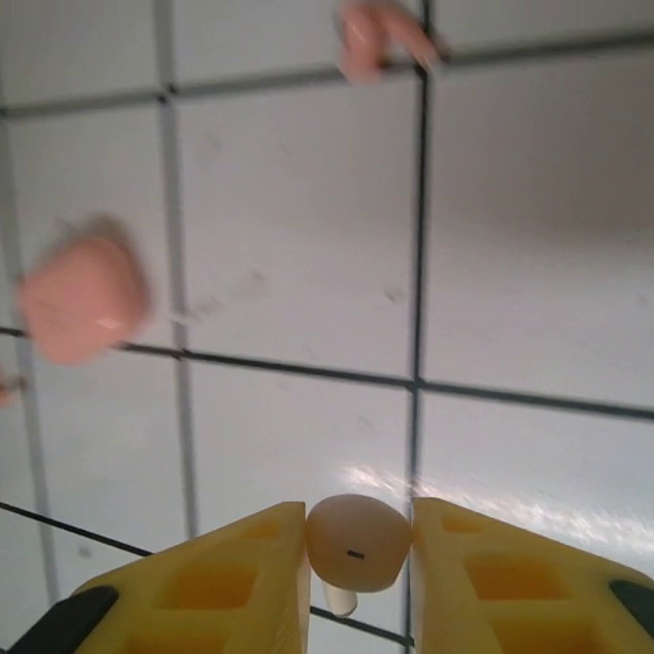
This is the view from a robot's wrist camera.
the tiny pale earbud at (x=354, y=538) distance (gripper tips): 9 mm
